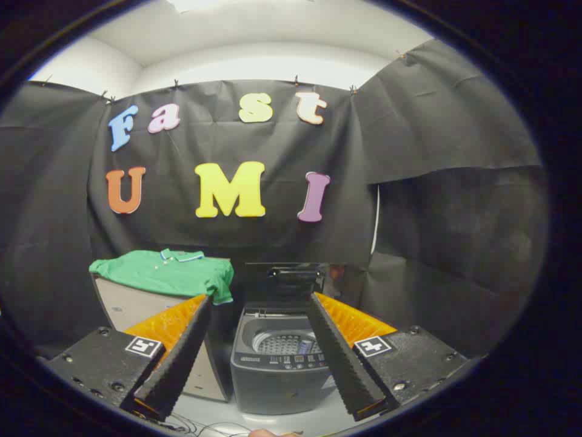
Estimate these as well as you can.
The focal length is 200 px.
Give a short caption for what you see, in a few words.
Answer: Gripper facing laundry setup with black curtains
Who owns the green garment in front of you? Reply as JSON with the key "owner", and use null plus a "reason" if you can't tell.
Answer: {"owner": null, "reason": "The photo doesn't show who owns the green garment."}
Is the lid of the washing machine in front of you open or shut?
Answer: The washing machine's lid is open.
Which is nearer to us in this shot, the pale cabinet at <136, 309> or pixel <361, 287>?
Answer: The closer one is the pale cabinet at <136, 309>.
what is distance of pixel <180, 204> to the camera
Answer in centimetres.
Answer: About 94.6 centimeters from the camera.
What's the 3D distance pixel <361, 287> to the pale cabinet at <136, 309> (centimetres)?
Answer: About 113.1 centimeters apart.
